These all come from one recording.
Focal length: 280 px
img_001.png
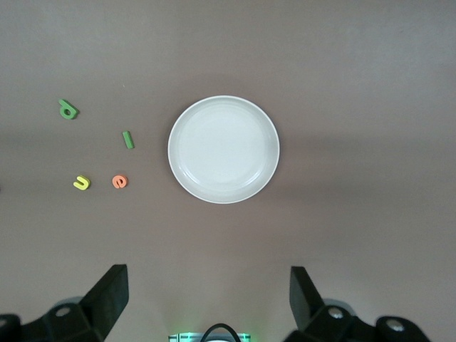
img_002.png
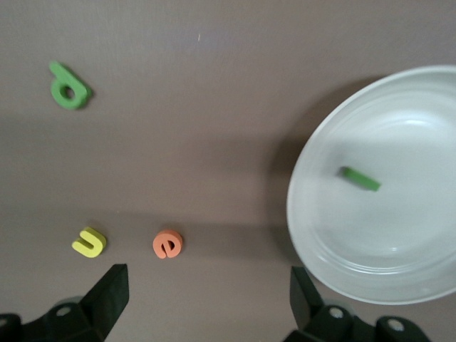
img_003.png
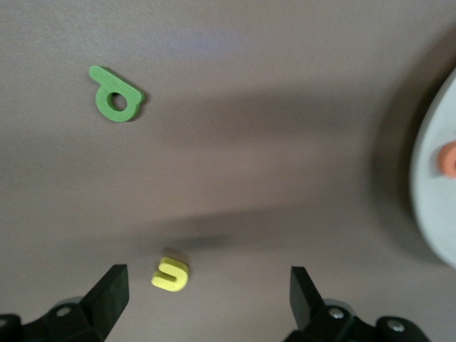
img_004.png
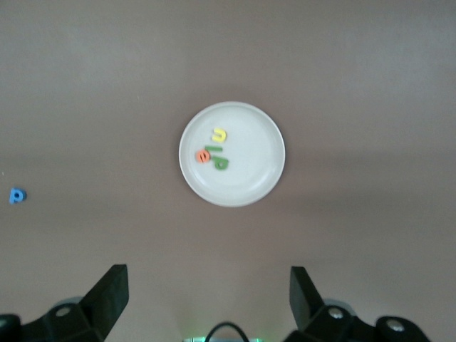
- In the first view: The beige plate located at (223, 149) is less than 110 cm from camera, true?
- yep
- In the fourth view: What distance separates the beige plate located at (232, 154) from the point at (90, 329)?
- About 45.9 cm.
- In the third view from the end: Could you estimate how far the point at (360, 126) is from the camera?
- Roughly 22.0 cm from the viewpoint.
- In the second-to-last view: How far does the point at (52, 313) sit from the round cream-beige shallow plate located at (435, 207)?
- The distance is about 23.8 cm.
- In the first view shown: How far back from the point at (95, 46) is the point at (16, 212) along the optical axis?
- Something like 8.7 cm.
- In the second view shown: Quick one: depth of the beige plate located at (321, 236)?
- The depth is 24.5 cm.
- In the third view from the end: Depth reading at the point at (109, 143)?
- 22.8 cm, roughly.
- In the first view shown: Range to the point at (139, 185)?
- The depth is 53.0 cm.
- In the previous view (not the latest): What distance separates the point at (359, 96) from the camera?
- Looks like 17.7 cm.
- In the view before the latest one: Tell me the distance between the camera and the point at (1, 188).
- Estimated at 18.6 cm.
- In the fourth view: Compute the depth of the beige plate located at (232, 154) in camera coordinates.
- Close to 53.8 cm.
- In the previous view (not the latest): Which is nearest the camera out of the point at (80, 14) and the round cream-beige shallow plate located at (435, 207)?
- The closer one is the point at (80, 14).
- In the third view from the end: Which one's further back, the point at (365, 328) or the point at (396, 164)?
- The point at (396, 164) is further.
